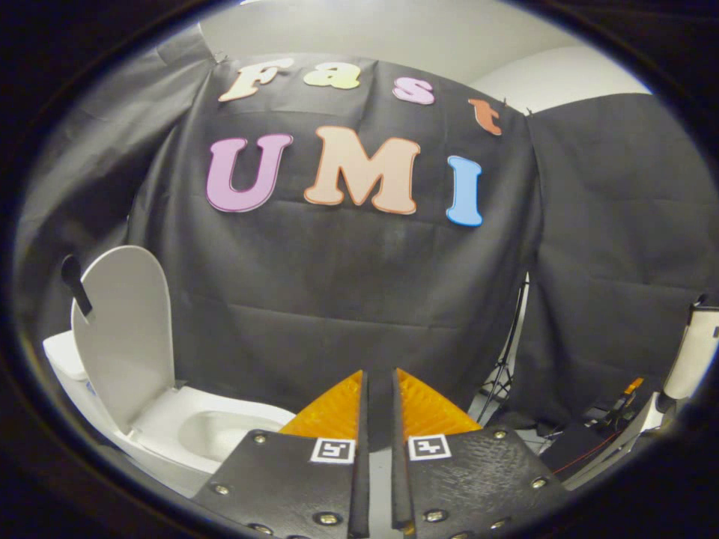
> how far away is the spot at pixel <410, 101> from the camera in this shot
a: 1.499 metres b: 0.754 metres c: 2.114 metres d: 1.063 metres
b: 0.754 metres
> is the spot at pixel <231, 162> further away than 0.55 metres from cam
a: Yes b: No
a: Yes
> The spot at pixel <320, 331> — depth?
a: 4.501 metres b: 0.776 metres c: 1.394 metres d: 2.505 metres
b: 0.776 metres
